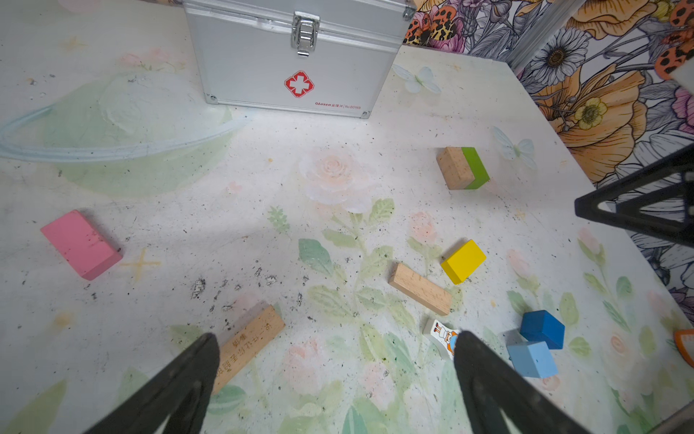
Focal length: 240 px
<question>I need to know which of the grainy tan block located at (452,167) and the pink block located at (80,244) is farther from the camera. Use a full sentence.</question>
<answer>As for the grainy tan block located at (452,167) and the pink block located at (80,244), the farther away is the grainy tan block.</answer>
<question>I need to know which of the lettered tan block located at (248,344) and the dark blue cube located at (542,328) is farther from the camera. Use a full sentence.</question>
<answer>As for the lettered tan block located at (248,344) and the dark blue cube located at (542,328), the farther away is the dark blue cube.</answer>
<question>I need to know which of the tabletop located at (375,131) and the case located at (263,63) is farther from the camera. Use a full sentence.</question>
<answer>As for the tabletop located at (375,131) and the case located at (263,63), the farther away is the tabletop.</answer>
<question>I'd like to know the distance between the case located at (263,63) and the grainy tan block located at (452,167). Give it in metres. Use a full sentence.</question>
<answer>The grainy tan block located at (452,167) lies at a distance from the case located at (263,63) of about 0.306 m.</answer>
